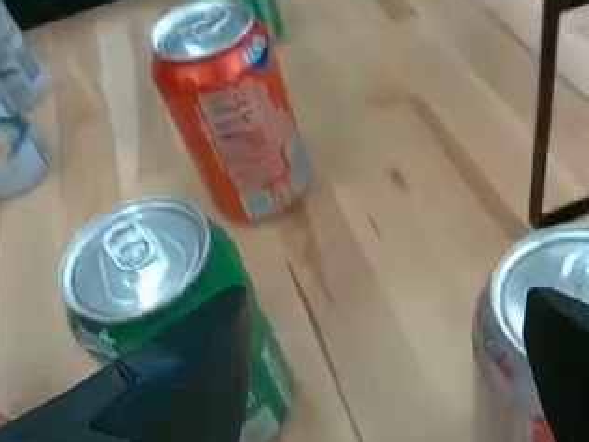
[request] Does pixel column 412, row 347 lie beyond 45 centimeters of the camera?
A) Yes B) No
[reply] B)
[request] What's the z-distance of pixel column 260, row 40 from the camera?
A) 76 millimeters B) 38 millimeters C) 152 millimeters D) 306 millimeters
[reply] D)
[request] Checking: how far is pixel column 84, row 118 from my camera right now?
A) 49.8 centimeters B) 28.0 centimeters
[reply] A)
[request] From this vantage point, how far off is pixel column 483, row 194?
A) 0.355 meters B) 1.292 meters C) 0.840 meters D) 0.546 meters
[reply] A)
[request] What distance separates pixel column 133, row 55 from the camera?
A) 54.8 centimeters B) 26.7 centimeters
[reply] A)
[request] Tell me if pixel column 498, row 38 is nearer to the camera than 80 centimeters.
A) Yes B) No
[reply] A)
